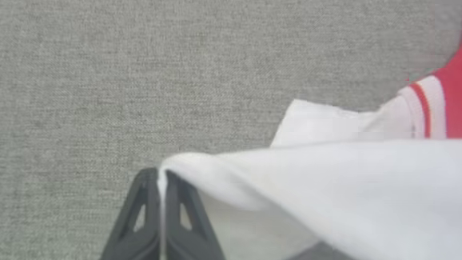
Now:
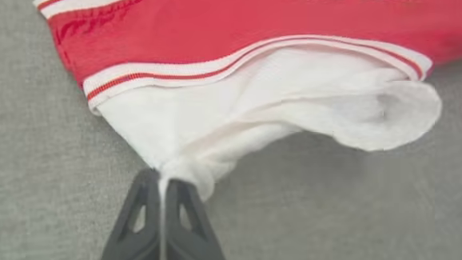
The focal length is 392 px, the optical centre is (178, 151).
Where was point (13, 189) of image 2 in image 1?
[160, 139]
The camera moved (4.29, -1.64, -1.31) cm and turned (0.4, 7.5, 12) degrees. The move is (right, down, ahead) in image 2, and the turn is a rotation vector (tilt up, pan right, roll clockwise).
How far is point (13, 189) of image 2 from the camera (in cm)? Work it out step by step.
In image 1: (160, 139)
Lens distortion: small
Corrected for the turn = (160, 139) rotated by (-0.4, -7.5, -12) degrees = (106, 151)
Disparity in x = 106 - 13 = 93 px
Pixels from centre = 106 - 178 = -72 px
Depth = (focal length * move right - pixels from centre * move ahead) / disparity = (392 * 4.29 - (-72) * (-1.31)) / 93 = (1681.68 - 94.32) / 93 = 1587.36 / 93 = 17.1 cm
